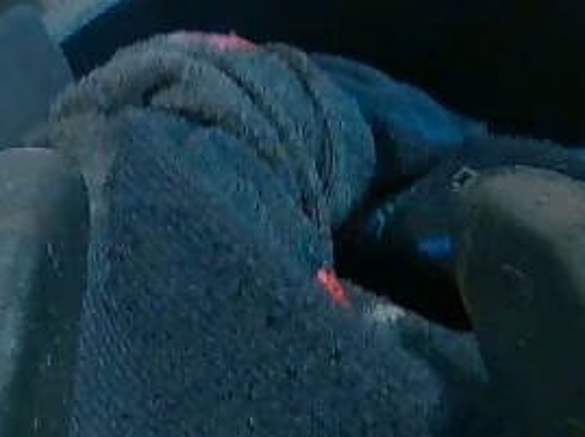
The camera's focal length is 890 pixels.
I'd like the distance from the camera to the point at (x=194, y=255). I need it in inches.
about 4.4 inches

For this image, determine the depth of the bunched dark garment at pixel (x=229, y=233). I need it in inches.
about 4.5 inches

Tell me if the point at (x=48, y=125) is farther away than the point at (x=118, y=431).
yes

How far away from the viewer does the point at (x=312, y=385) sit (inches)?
about 4.2 inches

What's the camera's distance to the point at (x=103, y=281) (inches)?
about 4.2 inches

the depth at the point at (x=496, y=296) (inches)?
about 3.7 inches

